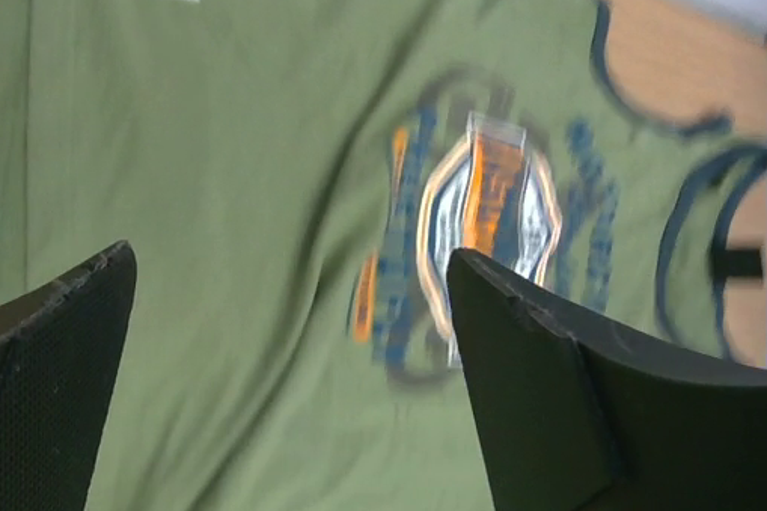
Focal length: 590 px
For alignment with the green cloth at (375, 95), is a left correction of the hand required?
no
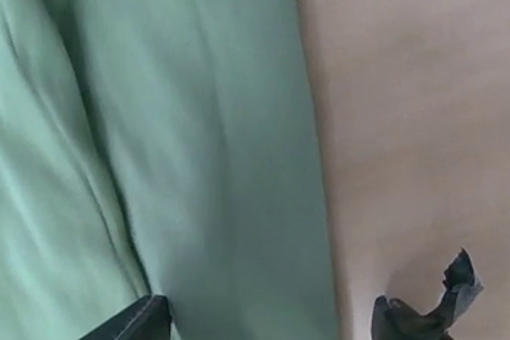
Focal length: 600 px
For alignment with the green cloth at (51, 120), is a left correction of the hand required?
yes
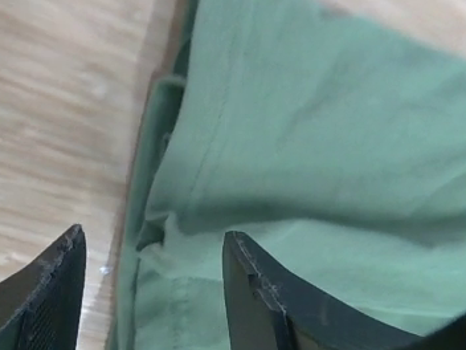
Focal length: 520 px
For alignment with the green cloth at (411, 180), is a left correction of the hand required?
no
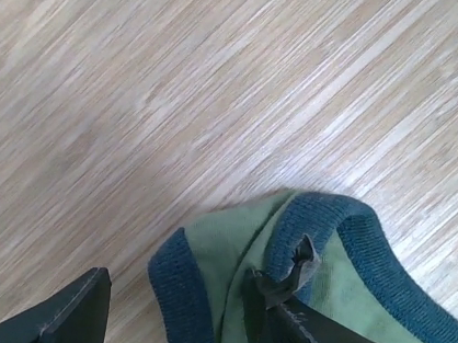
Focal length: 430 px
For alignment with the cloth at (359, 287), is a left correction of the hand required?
no
